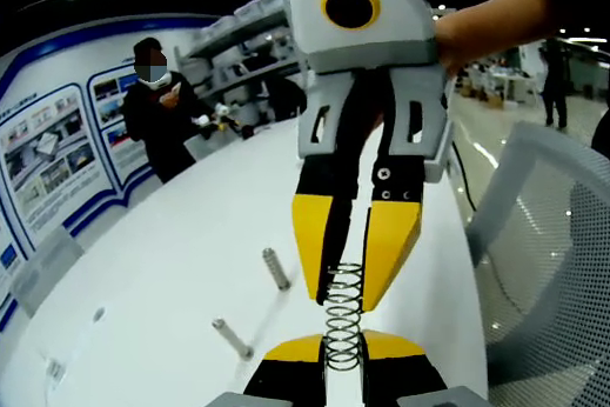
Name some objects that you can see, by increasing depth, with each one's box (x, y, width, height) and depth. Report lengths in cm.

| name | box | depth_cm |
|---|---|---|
| silver metal cylinder | [212, 319, 42, 41] | 20.7 |
| silver metal cylinder | [262, 248, 28, 43] | 26.2 |
| gray storage shelf | [188, 11, 100, 48] | 194.4 |
| gray storage shelf | [195, 58, 104, 40] | 196.4 |

